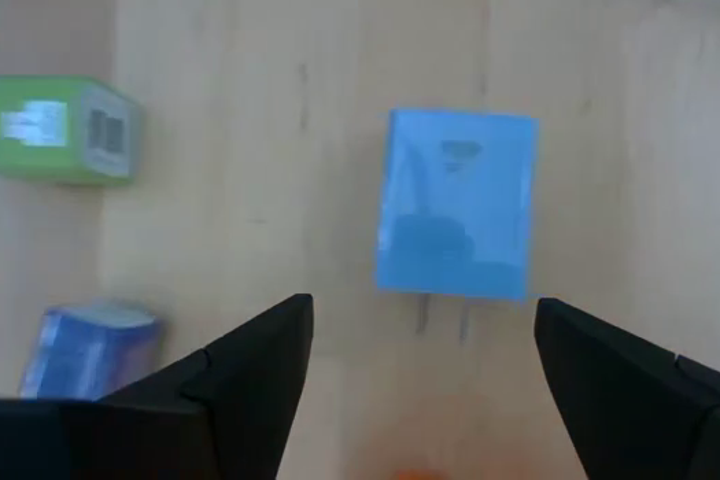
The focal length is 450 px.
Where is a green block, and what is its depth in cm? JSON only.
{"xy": [43, 128], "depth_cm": 13.2}
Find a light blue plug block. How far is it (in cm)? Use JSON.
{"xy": [461, 155], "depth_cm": 13.1}
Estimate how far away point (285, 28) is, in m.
0.163
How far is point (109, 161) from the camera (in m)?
0.149
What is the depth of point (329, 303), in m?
0.158
